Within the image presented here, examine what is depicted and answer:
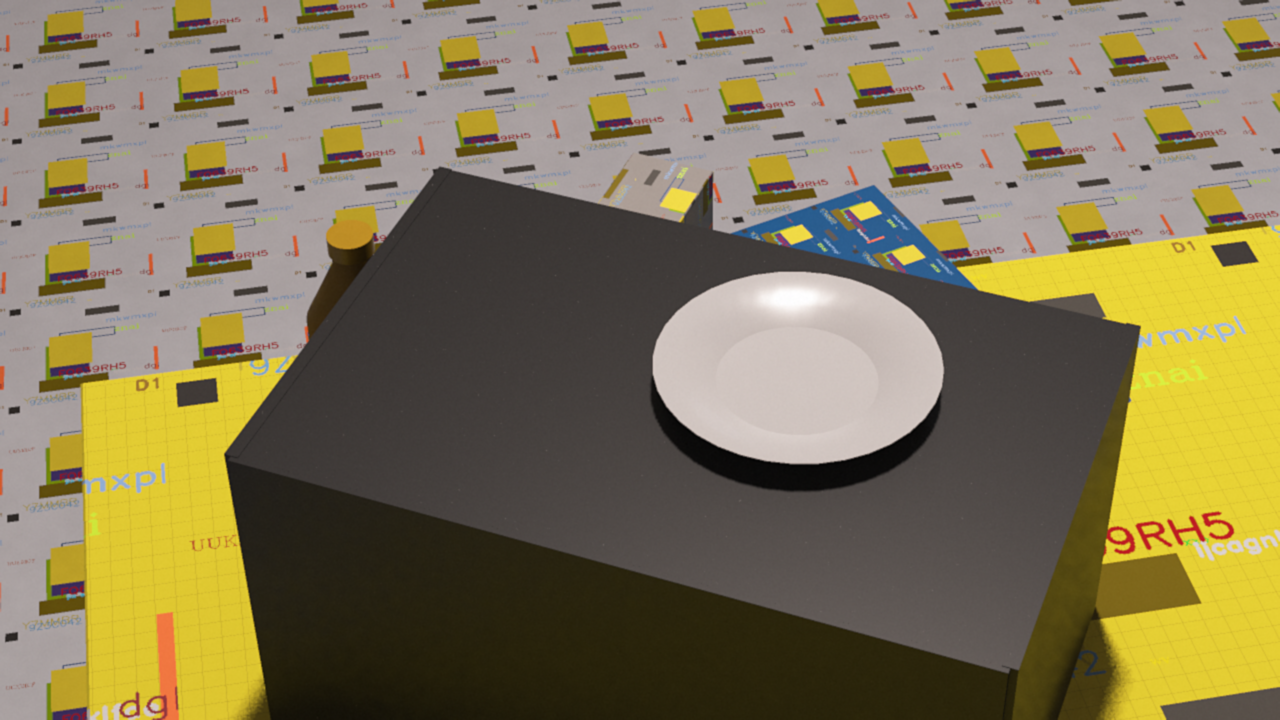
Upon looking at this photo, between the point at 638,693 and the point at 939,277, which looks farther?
the point at 939,277

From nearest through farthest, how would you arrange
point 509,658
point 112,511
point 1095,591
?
point 509,658 < point 1095,591 < point 112,511

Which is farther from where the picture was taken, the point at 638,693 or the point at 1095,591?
the point at 1095,591

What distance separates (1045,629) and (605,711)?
25.2 centimetres

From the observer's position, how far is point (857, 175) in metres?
3.115

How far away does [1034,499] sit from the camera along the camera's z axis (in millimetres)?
1308

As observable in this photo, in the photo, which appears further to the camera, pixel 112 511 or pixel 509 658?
pixel 112 511

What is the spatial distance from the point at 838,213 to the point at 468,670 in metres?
0.520

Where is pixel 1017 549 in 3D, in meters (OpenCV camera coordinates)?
(0.202, 0.101, 1.280)

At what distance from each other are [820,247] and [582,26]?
1733mm

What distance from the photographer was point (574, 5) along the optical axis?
342.8 cm

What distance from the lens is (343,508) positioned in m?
1.329

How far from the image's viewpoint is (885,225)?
173.0cm

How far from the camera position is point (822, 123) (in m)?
3.203

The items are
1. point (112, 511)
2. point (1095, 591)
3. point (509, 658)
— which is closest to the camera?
point (509, 658)

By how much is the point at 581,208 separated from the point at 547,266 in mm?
61

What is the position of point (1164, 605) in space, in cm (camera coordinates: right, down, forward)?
(34.5, 16.1, 157.5)

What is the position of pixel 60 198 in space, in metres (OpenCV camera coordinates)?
(-0.750, -0.209, 3.101)

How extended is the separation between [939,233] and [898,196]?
0.295ft

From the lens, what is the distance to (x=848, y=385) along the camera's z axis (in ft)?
4.509

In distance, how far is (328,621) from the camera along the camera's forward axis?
55.14 inches

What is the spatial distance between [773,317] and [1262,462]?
45.2 centimetres

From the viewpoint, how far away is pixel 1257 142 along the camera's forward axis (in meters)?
3.157
